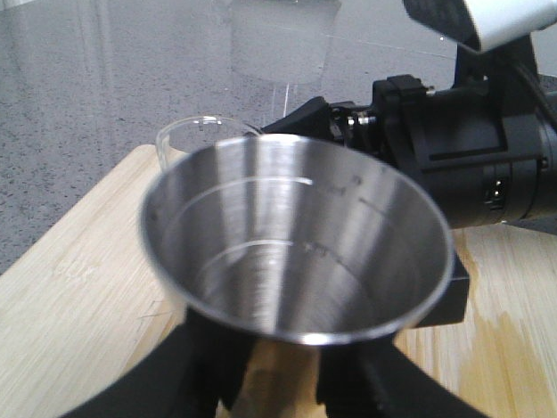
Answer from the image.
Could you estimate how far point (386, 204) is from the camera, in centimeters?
9 cm.

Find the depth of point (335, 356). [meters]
0.06 m.

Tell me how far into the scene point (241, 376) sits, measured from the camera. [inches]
3 in.

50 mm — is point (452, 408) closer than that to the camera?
No.

